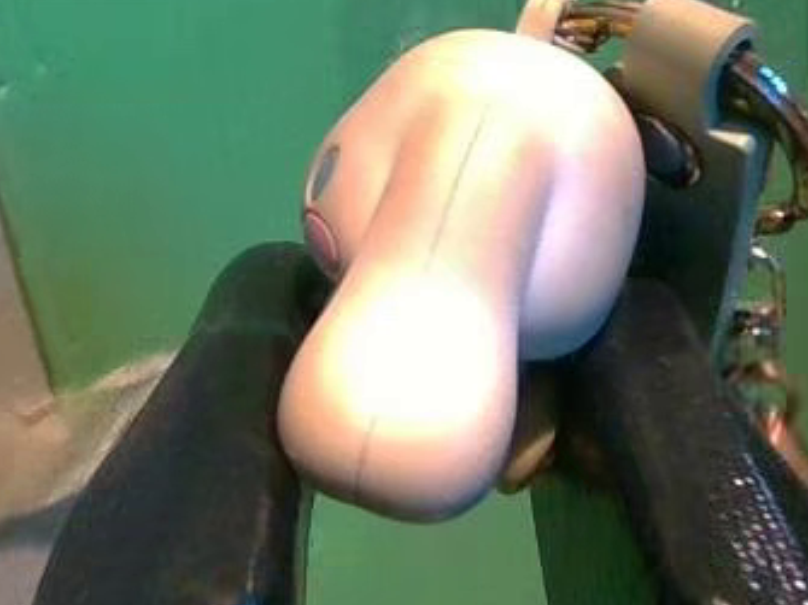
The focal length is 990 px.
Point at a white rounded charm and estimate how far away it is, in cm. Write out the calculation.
Pixel: (476, 189)
Edges: (372, 507), (528, 39)
Apparent size = sqrt((528 - 372)^2 + (507 - 39)^2) = 493 px
Physical size ≈ 3.6 cm
Distance = focal length * physical size / apparent size = 990 * 3.6 / 493 = 7.2 cm
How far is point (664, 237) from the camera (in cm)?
8.6
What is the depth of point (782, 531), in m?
0.06
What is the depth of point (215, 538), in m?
0.06
